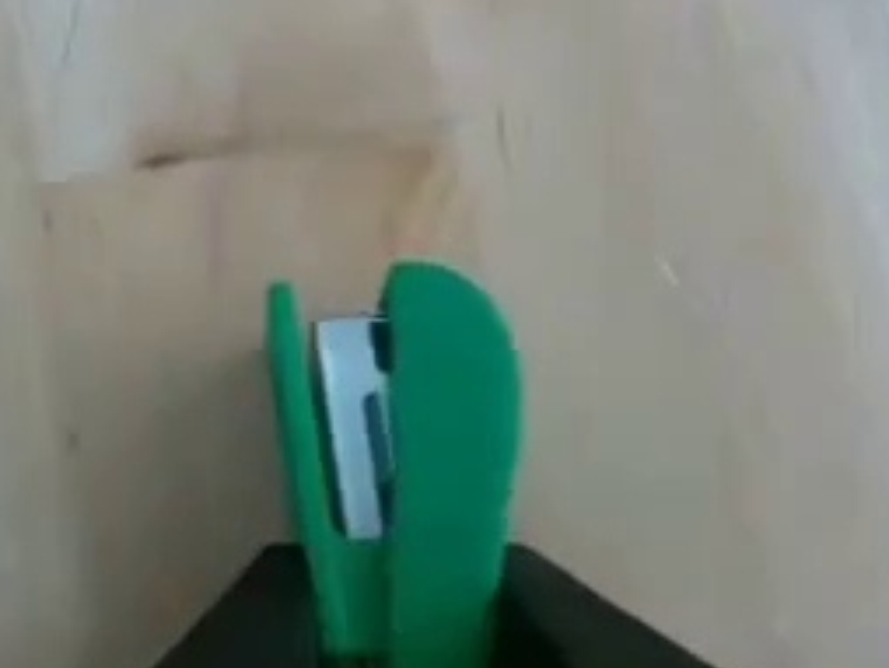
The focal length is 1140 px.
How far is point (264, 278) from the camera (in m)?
0.115
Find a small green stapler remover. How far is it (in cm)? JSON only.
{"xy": [400, 456], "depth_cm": 9.6}
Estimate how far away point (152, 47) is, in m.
0.119
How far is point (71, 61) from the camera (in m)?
0.118
